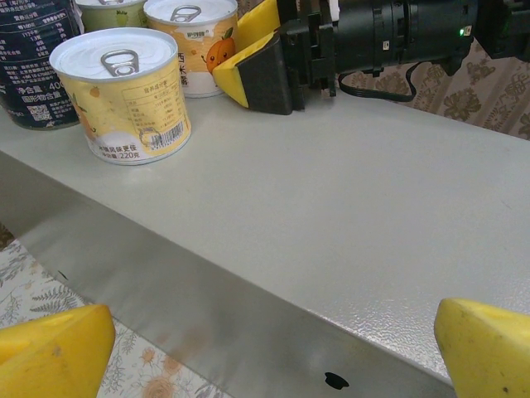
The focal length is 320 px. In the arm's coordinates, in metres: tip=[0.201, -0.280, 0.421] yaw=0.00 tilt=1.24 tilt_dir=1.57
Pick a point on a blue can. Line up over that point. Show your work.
Blue can: at (34, 25)
Going straight down, the gripper lands at: (271, 377)
Error right in the image ~ -0.145 m
Error up in the image ~ 0.173 m
Image right, in the arm's axes = (cos(yaw), sin(yaw)) = (cos(0.00), sin(0.00)) = (1.000, 0.000)
Image up, in the arm's axes = (-sin(yaw), cos(yaw)) = (0.000, 1.000)
Move = error right * image right + error up * image up = -0.145 * (1.000, 0.000) + 0.173 * (0.000, 1.000) = (-0.145, 0.173) m
Goal = tip + move = (0.201, -0.280) + (-0.145, 0.173) = (0.056, -0.107) m
Length of the move = sqrt((-0.145)**2 + 0.173**2) = 0.226 m
Already lined up (within 0.02 m)? 0.226 >= 0.02, so no
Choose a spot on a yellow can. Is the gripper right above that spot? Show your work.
Yellow can: at (118, 74)
Going straight down, the gripper lands at: (271, 377)
Error right in the image ~ -0.086 m
Error up in the image ~ 0.137 m
Image right, in the arm's axes = (cos(yaw), sin(yaw)) = (cos(0.00), sin(0.00)) = (1.000, 0.000)
Image up, in the arm's axes = (-sin(yaw), cos(yaw)) = (0.000, 1.000)
Move = error right * image right + error up * image up = -0.086 * (1.000, 0.000) + 0.137 * (0.000, 1.000) = (-0.086, 0.137) m
Goal = tip + move = (0.201, -0.280) + (-0.086, 0.137) = (0.115, -0.143) m
Length of the move = sqrt((-0.086)**2 + 0.137**2) = 0.162 m
Lined up (within 0.02 m)? 0.162 >= 0.02, so no
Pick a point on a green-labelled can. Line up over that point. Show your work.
Green-labelled can: at (102, 14)
Going straight down, the gripper lands at: (271, 377)
Error right in the image ~ -0.135 m
Error up in the image ~ 0.244 m
Image right, in the arm's axes = (cos(yaw), sin(yaw)) = (cos(0.00), sin(0.00)) = (1.000, 0.000)
Image up, in the arm's axes = (-sin(yaw), cos(yaw)) = (0.000, 1.000)
Move = error right * image right + error up * image up = -0.135 * (1.000, 0.000) + 0.244 * (0.000, 1.000) = (-0.135, 0.244) m
Goal = tip + move = (0.201, -0.280) + (-0.135, 0.244) = (0.066, -0.036) m
Length of the move = sqrt((-0.135)**2 + 0.244**2) = 0.279 m
Already lined up (within 0.02 m)? 0.279 >= 0.02, so no
